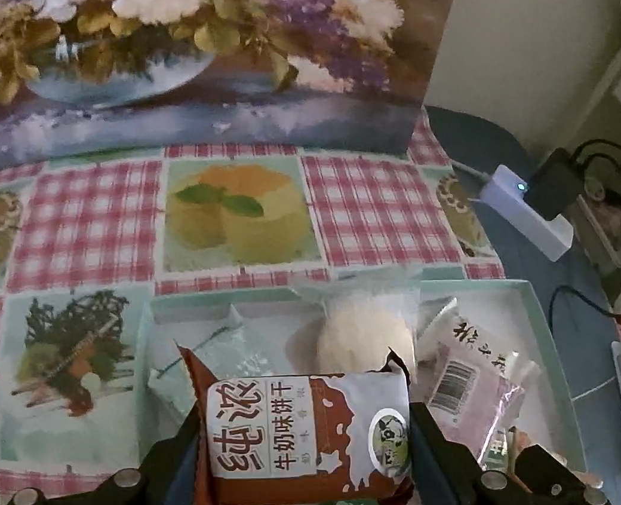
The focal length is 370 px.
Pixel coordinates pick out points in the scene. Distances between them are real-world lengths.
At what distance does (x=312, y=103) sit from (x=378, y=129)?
0.242ft

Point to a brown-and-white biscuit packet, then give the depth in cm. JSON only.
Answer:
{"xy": [306, 436], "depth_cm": 9.0}

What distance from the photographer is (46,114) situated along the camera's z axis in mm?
253

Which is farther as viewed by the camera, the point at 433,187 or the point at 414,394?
the point at 433,187

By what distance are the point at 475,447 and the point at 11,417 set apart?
28.2 centimetres

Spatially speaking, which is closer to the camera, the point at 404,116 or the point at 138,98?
the point at 138,98

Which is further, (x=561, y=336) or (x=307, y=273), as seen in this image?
(x=561, y=336)

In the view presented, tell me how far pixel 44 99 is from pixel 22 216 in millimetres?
106

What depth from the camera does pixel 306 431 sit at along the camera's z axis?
91 mm

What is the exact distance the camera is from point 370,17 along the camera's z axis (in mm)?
269

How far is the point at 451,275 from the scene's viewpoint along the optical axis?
0.295m

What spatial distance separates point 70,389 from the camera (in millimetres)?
182

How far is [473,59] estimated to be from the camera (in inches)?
16.18

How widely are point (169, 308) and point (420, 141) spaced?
0.327 meters

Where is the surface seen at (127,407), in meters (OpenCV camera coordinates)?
(-0.111, 0.090, 0.186)

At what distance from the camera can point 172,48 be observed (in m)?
0.255

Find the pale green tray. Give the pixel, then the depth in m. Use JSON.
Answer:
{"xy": [547, 343], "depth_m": 0.248}

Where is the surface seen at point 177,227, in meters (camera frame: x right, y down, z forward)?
(-0.101, -0.021, 0.266)

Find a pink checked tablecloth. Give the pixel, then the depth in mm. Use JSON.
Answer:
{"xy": [91, 224], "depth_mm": 252}

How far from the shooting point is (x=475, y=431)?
0.527 ft
